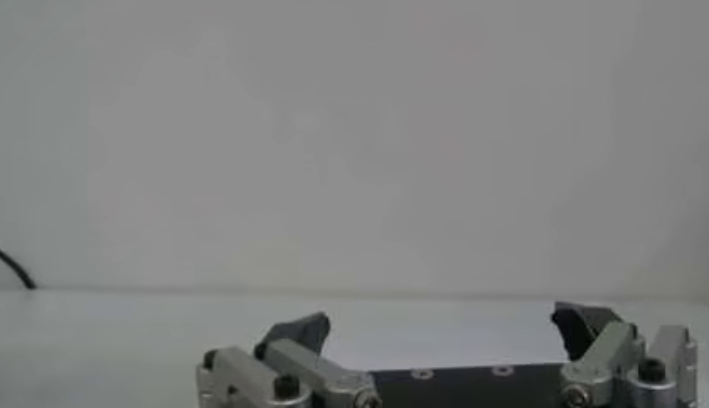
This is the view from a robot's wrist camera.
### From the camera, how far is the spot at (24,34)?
0.600 m.

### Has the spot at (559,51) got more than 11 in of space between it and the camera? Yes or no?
Yes.

